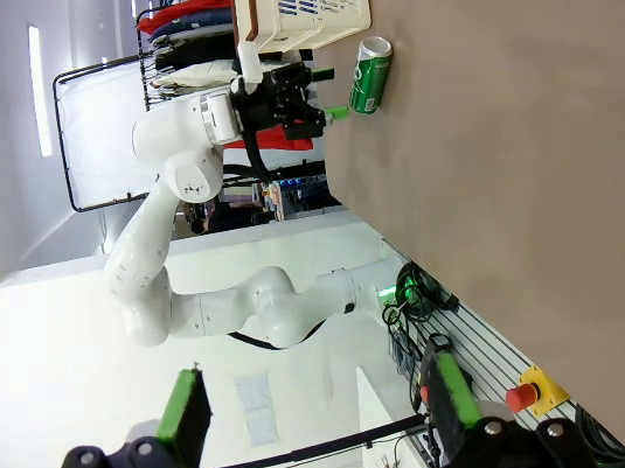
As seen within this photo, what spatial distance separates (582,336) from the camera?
334 millimetres

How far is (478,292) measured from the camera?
515mm

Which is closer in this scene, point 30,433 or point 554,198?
point 554,198

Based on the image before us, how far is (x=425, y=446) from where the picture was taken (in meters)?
0.963

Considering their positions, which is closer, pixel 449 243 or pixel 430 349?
pixel 449 243

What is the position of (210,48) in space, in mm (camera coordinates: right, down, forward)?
(-494, -894, 1855)

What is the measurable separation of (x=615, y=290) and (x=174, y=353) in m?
2.200

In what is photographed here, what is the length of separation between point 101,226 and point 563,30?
4466 millimetres

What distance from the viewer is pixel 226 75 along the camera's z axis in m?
1.853

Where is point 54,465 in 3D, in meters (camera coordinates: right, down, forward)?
(-1.725, 1.510, 2.101)

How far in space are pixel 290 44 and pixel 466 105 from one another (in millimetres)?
533

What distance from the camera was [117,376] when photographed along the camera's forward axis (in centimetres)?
208.7

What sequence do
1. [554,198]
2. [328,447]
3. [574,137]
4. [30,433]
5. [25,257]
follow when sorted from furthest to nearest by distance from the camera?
[25,257], [30,433], [328,447], [554,198], [574,137]

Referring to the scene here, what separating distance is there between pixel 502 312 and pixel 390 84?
1.315 feet

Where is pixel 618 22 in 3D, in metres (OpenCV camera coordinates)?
(0.229, -0.162, 0.227)

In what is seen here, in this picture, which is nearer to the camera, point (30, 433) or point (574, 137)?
point (574, 137)

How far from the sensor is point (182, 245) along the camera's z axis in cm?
215.6

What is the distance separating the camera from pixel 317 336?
239.0 centimetres

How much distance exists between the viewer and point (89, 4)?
3964 mm

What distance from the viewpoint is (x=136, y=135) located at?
2.044 feet

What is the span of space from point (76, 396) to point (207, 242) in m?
1.221

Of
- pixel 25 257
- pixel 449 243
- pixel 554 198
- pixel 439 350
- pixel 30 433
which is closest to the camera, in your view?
pixel 554 198

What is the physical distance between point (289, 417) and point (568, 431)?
104.61 inches
